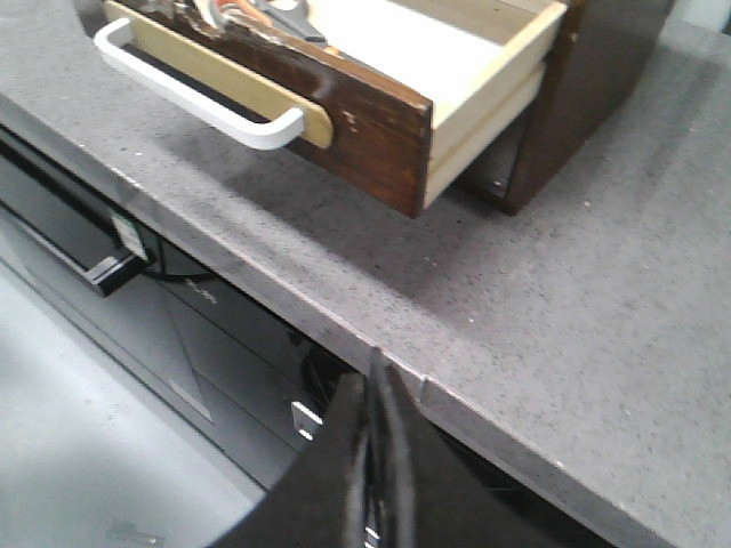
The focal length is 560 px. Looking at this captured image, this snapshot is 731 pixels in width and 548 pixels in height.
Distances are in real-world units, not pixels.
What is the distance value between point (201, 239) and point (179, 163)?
0.08m

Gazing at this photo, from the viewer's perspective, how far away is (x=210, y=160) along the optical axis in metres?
0.51

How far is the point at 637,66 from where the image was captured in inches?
21.32

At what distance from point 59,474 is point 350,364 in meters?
1.05

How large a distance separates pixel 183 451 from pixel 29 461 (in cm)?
33.0

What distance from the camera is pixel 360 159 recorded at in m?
0.32

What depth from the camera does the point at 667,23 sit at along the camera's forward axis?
69.3 centimetres

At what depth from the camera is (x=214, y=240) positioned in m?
0.46

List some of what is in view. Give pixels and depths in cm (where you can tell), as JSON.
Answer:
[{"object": "scissors", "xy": [287, 17]}, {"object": "white bar handle", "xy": [194, 97], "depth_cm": 33.0}, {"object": "drawer", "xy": [342, 109], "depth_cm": 30.0}]

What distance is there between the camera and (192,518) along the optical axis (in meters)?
1.16

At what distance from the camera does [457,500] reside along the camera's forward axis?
0.228ft

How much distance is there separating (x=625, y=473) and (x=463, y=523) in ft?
1.06

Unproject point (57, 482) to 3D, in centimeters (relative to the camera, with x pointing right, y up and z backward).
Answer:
(-64.6, -47.1, -120.4)

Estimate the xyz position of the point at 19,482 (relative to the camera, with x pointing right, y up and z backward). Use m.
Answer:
(-0.727, -0.471, -1.203)

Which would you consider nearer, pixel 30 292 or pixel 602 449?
pixel 602 449

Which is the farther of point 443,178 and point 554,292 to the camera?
point 554,292

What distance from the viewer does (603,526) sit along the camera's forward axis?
34.2cm

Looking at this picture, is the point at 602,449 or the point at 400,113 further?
the point at 602,449
